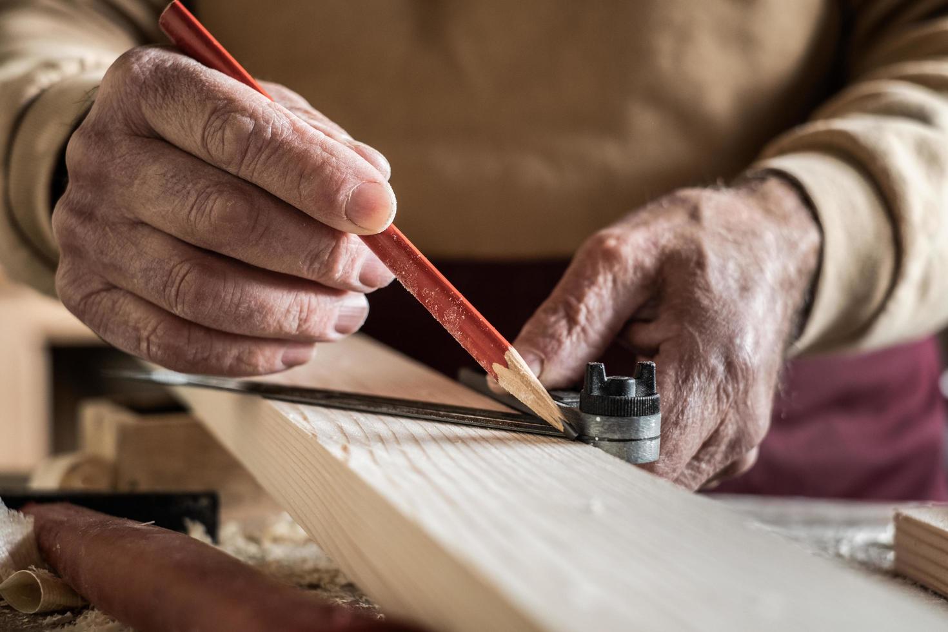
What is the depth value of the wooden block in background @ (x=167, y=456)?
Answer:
473 mm.
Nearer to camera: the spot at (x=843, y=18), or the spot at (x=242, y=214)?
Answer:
The spot at (x=242, y=214).
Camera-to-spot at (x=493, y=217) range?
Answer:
531 mm.
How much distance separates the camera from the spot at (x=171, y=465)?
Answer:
473 mm.
